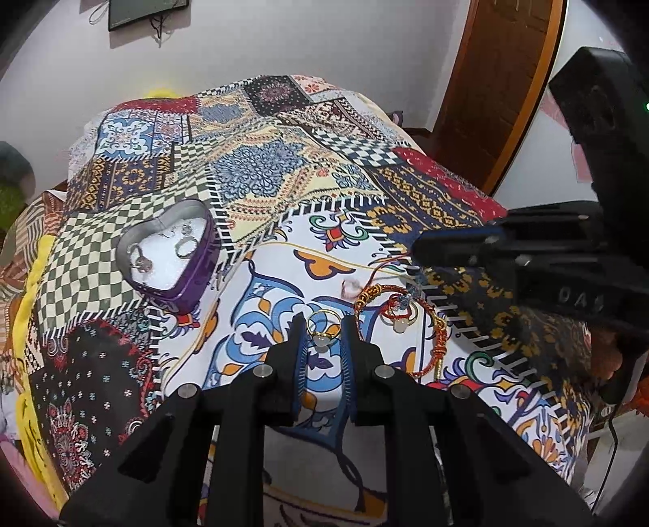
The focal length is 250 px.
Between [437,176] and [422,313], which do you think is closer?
[422,313]

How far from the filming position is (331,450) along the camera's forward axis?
0.09 metres

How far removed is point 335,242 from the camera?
0.611 ft

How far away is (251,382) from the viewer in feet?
0.24

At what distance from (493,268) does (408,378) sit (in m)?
0.06

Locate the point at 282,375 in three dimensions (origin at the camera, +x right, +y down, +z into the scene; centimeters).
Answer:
(-1.5, 4.0, 8.0)

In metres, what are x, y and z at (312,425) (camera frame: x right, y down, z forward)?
(-0.006, 0.076, 0.098)

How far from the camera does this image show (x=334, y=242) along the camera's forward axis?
0.611 feet

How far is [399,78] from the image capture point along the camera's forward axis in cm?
140.1

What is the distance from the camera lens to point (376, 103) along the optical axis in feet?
5.01

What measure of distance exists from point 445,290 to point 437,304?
0.02 metres

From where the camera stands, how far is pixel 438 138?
1.80 metres

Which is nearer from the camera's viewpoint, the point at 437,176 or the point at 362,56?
the point at 437,176

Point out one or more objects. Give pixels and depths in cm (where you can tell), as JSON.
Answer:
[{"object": "heart-shaped tin", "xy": [170, 251], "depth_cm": 18.3}, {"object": "bedspread", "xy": [260, 183], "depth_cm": 26.5}, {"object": "gold ring", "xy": [321, 324]}]

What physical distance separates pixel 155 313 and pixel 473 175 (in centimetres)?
201.7

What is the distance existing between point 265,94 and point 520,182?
44.72 inches

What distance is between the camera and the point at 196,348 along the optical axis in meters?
0.15

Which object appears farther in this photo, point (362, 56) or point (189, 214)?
point (362, 56)
